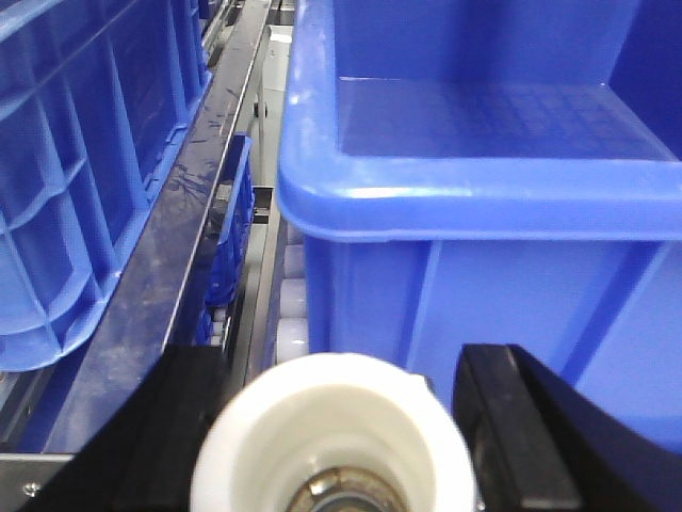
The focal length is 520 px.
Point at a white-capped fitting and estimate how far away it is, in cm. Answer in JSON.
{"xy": [321, 415], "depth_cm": 9.7}
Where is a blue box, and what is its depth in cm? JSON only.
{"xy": [480, 181], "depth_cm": 14.2}
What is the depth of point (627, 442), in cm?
7.3
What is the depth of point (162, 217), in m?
0.35
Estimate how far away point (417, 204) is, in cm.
14.0
